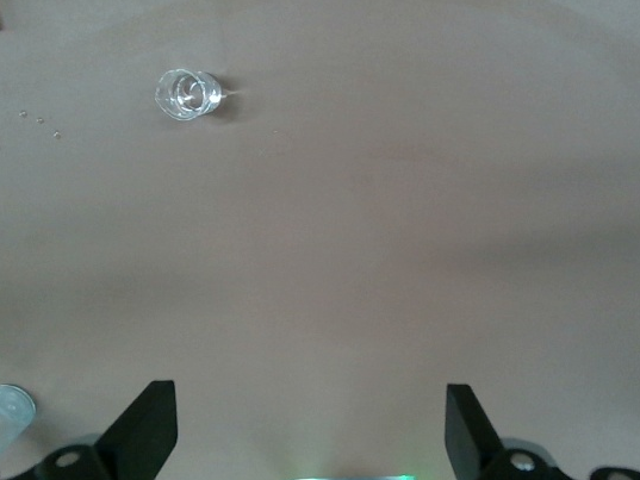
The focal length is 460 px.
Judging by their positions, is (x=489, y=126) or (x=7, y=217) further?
(x=7, y=217)

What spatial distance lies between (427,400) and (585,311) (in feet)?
0.76

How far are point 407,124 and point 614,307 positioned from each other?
0.34 m

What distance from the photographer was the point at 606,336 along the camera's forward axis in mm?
558

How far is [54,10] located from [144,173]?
190 millimetres

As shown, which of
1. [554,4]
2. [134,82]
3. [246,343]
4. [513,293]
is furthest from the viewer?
[246,343]

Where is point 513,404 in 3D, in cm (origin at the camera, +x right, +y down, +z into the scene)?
(25.6, 21.8, 60.3)

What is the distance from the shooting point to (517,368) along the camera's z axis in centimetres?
58.4

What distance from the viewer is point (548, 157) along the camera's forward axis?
49.3 cm

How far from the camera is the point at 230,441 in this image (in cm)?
66.1

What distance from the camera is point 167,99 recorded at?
0.51 meters

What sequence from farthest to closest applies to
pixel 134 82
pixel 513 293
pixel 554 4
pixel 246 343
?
pixel 246 343
pixel 513 293
pixel 134 82
pixel 554 4

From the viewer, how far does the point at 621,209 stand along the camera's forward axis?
1.654ft

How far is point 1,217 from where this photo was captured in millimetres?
577

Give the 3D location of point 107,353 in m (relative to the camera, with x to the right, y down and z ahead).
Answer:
(-0.281, 0.150, 0.630)

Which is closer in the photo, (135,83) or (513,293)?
(135,83)

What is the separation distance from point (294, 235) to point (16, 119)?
34.2 centimetres

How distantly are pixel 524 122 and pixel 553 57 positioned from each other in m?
0.07

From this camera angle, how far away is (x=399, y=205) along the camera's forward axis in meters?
0.53

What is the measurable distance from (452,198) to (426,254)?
0.242 ft

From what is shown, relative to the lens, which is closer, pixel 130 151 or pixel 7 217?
pixel 130 151

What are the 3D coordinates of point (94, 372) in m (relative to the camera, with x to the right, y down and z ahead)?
(-0.303, 0.178, 0.642)

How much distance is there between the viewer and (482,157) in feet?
1.64
